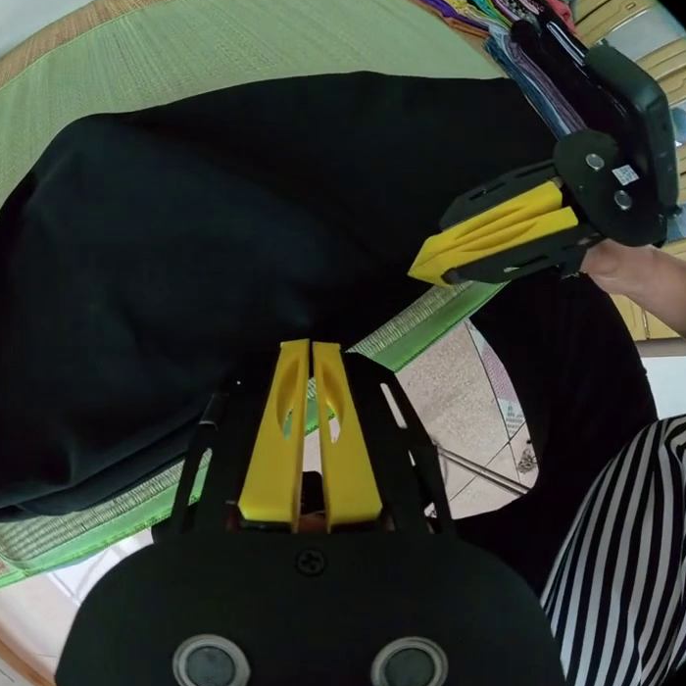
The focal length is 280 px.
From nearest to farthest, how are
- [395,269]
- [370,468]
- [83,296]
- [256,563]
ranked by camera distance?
[256,563]
[370,468]
[83,296]
[395,269]

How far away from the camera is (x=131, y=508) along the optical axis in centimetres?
16.6

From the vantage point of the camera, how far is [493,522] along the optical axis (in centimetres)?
25.8

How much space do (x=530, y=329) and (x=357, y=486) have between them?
0.471 meters

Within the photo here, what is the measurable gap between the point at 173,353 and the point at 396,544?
20.3cm

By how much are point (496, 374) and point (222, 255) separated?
118.3 cm

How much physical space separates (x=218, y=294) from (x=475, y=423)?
3.804 feet

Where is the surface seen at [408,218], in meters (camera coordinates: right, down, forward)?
(0.067, -0.124, 0.258)

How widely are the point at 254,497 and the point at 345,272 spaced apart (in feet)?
0.661

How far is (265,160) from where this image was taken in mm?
203

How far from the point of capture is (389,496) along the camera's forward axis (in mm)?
65

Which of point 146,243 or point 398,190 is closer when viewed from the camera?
point 146,243

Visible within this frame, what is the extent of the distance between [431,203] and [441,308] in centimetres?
11.4

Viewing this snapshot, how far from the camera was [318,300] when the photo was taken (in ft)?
0.746

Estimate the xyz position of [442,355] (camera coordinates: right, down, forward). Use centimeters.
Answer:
(37.4, 4.3, 100.0)

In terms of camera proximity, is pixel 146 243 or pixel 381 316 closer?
pixel 146 243

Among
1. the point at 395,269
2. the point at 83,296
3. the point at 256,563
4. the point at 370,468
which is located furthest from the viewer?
the point at 395,269

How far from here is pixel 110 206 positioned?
0.156m

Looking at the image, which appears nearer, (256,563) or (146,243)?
(256,563)

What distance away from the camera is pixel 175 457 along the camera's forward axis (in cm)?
18.6

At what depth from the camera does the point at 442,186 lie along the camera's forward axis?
0.903ft

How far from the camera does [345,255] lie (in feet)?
0.762

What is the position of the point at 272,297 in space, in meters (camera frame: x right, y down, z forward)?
(-0.056, -0.037, 0.214)
